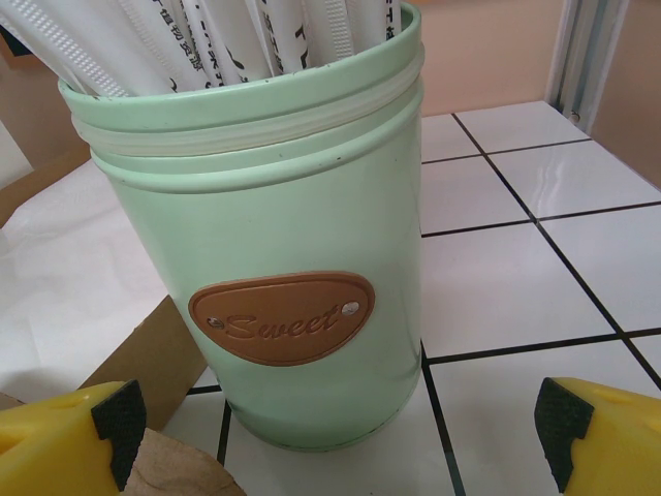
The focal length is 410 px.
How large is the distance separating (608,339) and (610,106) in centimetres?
30.7

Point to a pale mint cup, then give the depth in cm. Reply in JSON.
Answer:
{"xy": [300, 269], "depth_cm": 11.4}

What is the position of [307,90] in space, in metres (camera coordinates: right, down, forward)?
(-0.005, -0.032, 0.081)

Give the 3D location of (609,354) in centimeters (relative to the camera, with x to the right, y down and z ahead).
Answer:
(13.6, 5.0, 19.6)

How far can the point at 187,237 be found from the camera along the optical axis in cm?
11.1

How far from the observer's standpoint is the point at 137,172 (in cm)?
10.2

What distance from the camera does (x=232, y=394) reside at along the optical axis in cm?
17.0

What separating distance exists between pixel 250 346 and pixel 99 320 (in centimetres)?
12.3

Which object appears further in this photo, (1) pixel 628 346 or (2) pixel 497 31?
(2) pixel 497 31

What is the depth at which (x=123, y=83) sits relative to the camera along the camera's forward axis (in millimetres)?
92

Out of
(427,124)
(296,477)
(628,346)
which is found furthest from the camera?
(427,124)

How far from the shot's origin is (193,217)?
4.16 inches

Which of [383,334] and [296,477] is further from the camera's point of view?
[296,477]

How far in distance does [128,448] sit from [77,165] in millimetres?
343

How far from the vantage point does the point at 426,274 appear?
25.4cm

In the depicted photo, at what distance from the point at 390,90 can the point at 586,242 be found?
0.730 feet

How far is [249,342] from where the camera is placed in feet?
0.430

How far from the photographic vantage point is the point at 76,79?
9.3 centimetres
